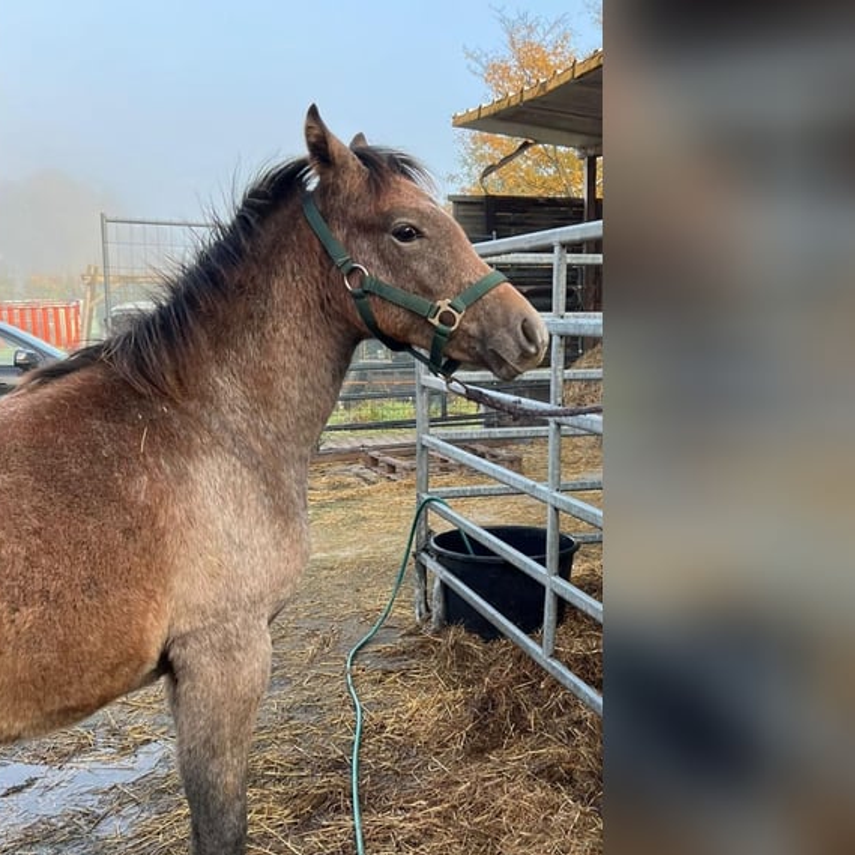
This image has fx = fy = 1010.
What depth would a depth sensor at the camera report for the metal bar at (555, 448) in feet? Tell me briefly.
Maybe 11 ft.

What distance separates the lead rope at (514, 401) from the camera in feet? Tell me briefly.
Roughly 10 ft from the viewpoint.

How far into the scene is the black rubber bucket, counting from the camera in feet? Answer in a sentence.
I'd say 12 ft.

